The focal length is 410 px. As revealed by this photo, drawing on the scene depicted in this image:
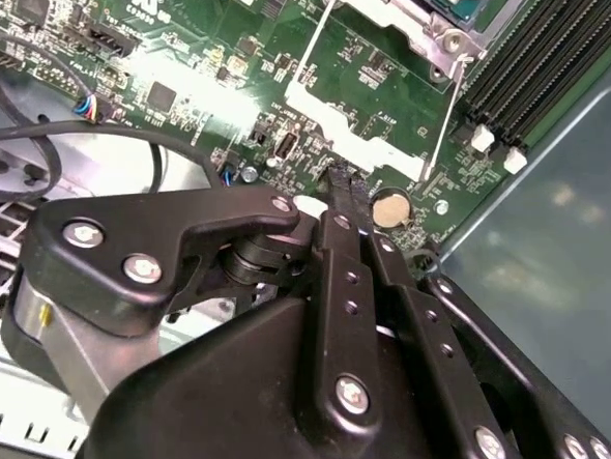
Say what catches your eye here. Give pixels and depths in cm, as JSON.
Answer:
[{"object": "pale metal plate", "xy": [351, 148], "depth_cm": 19.7}, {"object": "cpu cover", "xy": [401, 13], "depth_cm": 16.2}]

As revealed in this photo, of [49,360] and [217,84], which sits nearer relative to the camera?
[49,360]

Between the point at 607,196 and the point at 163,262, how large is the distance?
16.4cm

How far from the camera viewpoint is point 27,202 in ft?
0.68

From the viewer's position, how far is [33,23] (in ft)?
0.55

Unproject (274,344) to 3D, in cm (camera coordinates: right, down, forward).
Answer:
(-0.6, 2.1, 7.5)

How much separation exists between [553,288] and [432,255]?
5.9 cm

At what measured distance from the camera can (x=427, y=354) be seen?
0.08 metres

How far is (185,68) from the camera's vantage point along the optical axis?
6.99 inches

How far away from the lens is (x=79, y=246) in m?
0.07

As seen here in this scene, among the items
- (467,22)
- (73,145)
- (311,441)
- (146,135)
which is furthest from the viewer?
(73,145)

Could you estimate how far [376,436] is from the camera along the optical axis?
66mm

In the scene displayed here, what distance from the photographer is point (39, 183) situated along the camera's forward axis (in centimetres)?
22.2

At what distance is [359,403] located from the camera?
2.45 inches

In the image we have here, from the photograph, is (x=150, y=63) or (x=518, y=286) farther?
(x=518, y=286)

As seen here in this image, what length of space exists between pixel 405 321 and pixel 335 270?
0.02m

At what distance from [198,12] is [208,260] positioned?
0.388 ft

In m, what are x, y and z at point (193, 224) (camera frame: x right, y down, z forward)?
(-0.024, -0.001, 0.089)
